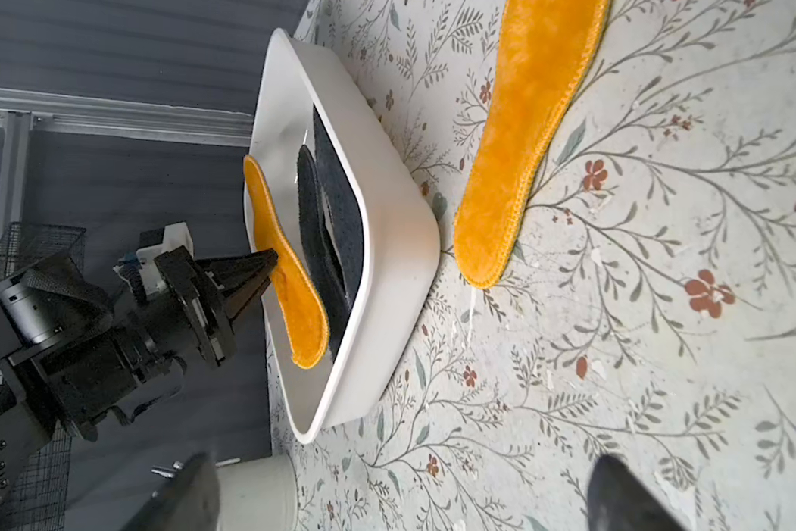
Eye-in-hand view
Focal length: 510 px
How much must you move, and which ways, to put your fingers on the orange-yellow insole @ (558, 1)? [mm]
right 80, up 51, forward 232
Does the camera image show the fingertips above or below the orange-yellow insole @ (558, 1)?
below
